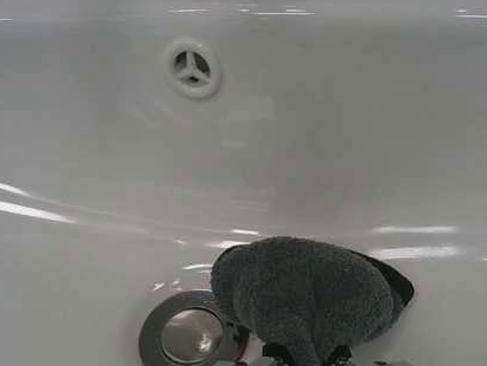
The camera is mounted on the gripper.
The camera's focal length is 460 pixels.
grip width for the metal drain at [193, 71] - 2.9 cm
